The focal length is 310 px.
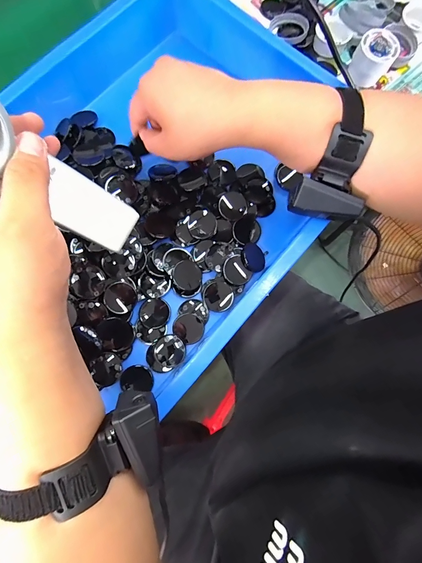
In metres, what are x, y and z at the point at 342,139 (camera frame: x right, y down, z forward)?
(0.119, -0.128, 0.281)

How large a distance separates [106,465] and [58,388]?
7.4 cm

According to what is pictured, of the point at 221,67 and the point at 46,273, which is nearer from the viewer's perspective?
the point at 46,273

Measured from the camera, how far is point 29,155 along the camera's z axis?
0.182 meters

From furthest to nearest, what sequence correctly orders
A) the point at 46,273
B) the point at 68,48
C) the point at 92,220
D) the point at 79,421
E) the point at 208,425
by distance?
the point at 208,425
the point at 68,48
the point at 92,220
the point at 79,421
the point at 46,273

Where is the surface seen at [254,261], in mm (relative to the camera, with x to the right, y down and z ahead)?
(54, -24, 384)

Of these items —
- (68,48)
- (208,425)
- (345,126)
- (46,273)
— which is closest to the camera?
(46,273)

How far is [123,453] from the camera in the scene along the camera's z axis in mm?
233

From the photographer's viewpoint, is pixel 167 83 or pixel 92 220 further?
pixel 167 83

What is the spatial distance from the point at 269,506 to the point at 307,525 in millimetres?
54

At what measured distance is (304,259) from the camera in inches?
47.74

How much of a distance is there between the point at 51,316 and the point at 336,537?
0.790 feet

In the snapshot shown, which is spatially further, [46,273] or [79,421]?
[79,421]

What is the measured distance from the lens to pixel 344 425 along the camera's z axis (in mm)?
290

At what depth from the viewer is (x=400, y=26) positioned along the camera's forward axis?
1.605 feet

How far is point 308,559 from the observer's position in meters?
0.215

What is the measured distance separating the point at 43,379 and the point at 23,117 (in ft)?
0.542

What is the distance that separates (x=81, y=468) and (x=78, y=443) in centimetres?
1.6

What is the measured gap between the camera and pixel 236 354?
53.9cm

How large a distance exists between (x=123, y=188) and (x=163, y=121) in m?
0.130

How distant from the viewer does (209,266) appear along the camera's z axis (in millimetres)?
387

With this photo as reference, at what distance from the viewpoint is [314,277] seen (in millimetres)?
1213

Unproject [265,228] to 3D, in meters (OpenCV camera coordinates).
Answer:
(0.073, -0.071, 0.417)
